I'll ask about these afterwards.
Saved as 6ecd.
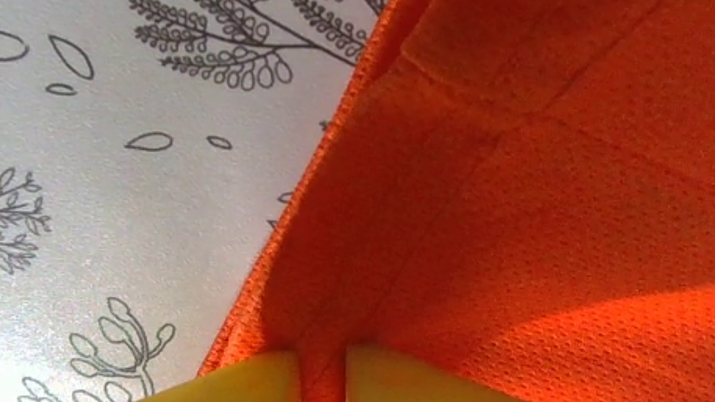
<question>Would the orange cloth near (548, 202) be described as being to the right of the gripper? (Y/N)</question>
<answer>Y</answer>
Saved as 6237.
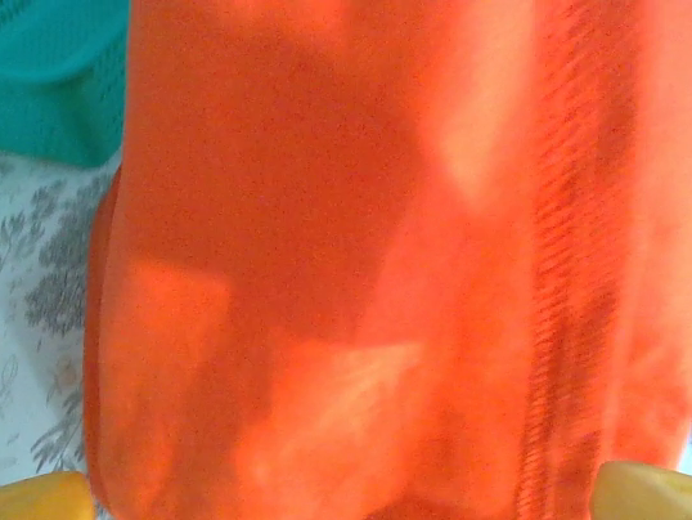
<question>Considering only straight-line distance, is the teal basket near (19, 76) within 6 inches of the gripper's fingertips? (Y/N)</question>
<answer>N</answer>
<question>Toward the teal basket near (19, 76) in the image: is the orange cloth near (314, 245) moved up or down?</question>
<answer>up</answer>
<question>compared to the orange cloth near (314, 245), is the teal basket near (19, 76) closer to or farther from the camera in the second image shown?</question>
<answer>farther</answer>
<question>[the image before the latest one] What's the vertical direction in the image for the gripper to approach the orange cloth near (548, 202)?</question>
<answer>up</answer>
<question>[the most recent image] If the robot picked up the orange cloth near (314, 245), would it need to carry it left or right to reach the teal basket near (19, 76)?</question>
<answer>left</answer>
